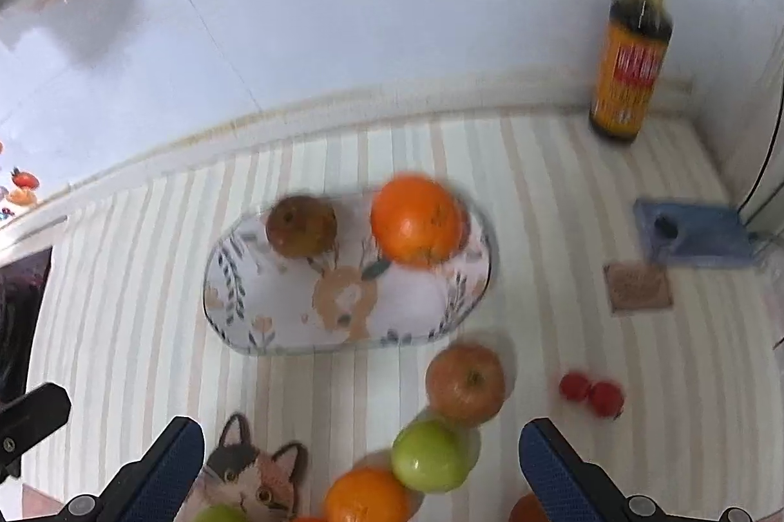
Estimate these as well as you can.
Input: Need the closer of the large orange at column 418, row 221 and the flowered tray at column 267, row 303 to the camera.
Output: The large orange.
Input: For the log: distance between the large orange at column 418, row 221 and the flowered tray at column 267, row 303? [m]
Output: 0.171 m.
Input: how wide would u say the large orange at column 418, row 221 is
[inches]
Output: 3.1 in.
